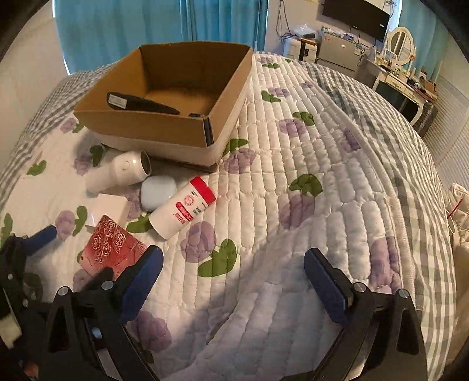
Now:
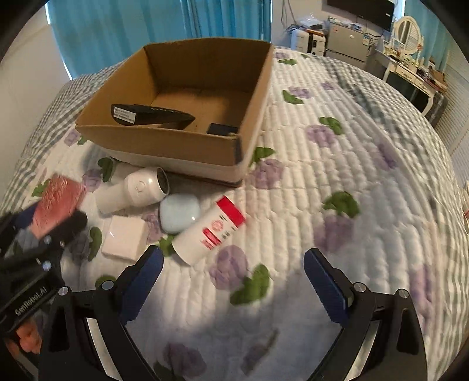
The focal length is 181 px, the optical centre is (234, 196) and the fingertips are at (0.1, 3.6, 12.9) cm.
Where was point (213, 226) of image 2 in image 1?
[185, 200]
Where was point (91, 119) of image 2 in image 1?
[88, 106]
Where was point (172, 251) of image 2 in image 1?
[149, 227]
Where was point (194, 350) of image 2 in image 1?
[161, 319]
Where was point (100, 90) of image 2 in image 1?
[96, 84]
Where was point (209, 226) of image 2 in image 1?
[181, 201]
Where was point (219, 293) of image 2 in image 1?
[188, 265]
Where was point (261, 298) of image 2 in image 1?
[228, 271]
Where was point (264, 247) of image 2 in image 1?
[232, 223]
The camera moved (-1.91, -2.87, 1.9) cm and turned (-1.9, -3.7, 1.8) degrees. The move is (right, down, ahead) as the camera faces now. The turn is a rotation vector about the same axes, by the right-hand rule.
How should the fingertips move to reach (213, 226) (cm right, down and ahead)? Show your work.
Same point in image 1: (185, 200)
Lens distortion: small
Without the rotation = (185, 200) rotated by (1.9, 3.7, -1.8) degrees = (197, 195)
Disparity in y = 195 - 226 = -31 px
Pixels from centre = 195 - 196 = -1 px
Depth = (focal length · move down - pixels from centre · move ahead) / disparity = (181 · (-2.87) - (-1) · 1.9) / (-31) = (-519.47 - (-1.9)) / (-31) = -517.57 / (-31) = 16.7 cm
Right of the camera = (x - centre x) · depth / focal length = (213 - 234) · 16.7 / 181 = -1.9 cm
Down from the camera = (y - centre y) · depth / focal length = (226 - 196) · 16.7 / 181 = 2.8 cm
From the fingertips = (right, down, depth) - fingertips = (-1.9, 2.8, 16.7) - (0.1, 3.6, 12.9) = (-2.0, -0.8, 3.8) cm
Between the fingers? no
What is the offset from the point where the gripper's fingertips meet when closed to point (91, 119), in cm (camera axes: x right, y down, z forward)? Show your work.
Same point in image 1: (88, 106)
Lens distortion: too large to triangulate
Depth ≈ 17.0 cm
Right of the camera ≈ -19.3 cm
Down from the camera ≈ -10.4 cm
From the fingertips = (right, down, depth) - fingertips = (-19.3, -10.4, 17.0) - (0.1, 3.6, 12.9) = (-19.4, -14.0, 4.1) cm
Between the fingers? no
